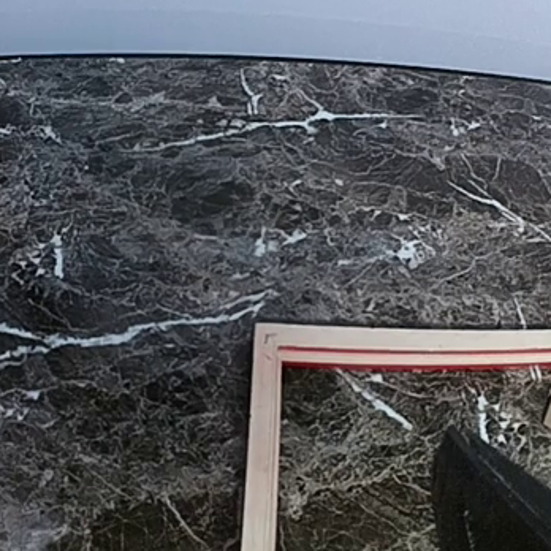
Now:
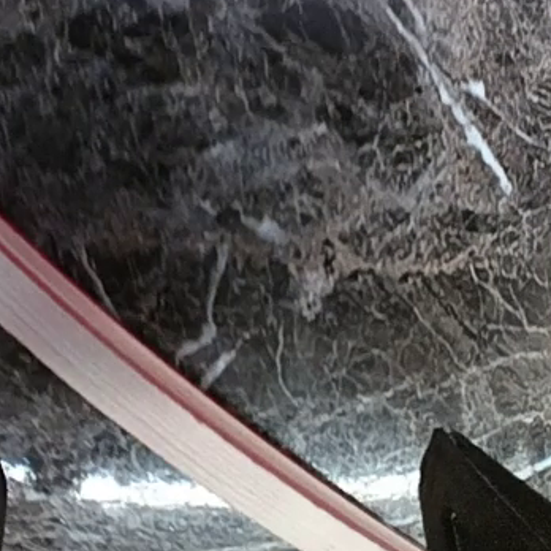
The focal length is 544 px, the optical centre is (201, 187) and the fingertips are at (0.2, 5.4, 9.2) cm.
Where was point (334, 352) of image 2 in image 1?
[315, 535]
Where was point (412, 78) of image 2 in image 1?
[333, 384]
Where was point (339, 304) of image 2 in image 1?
[312, 509]
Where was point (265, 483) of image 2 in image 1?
out of view
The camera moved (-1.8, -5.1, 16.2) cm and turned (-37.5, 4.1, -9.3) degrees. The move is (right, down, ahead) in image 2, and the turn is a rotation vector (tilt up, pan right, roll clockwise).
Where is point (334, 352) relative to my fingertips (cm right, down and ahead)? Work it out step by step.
Match in image 1: (315, 535)
Lens distortion: too large to triangulate
Depth by eye ≈ 17.1 cm
Right of the camera ≈ 4.4 cm
Down from the camera ≈ 5.5 cm
From the fingertips = (right, down, depth) − fingertips = (4.4, 5.5, 17.1) − (0.2, 5.4, 9.2) = (4.2, 0.1, 7.9) cm
Would the fingertips close on that exact spot? no
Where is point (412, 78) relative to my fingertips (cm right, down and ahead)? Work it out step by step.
Match in image 1: (333, 384)
Lens distortion: large, but it mostly cancels out here
With the camera's turn undone = (333, 384) rotated by (37.5, -4.1, 9.3) degrees = (286, 31)
Parallax in x = 286 − 412 = -126 px
Pixels from centre = 286 − 201 = 85 px
Depth = (focal length × move right − pixels from centre × move ahead) ÷ parallax = (544 × (-1.8) − 85 × 16.2) ÷ (-126) = (-979.2 − 1377) ÷ (-126) = -2356.2 ÷ (-126) = 18.7 cm
Right of the camera ≈ 7.7 cm
Down from the camera ≈ -4.0 cm
From the fingertips = (right, down, depth) − fingertips = (7.7, -4.0, 18.7) − (0.2, 5.4, 9.2) = (7.5, -9.4, 9.5) cm
Would the fingertips close on that exact spot? no
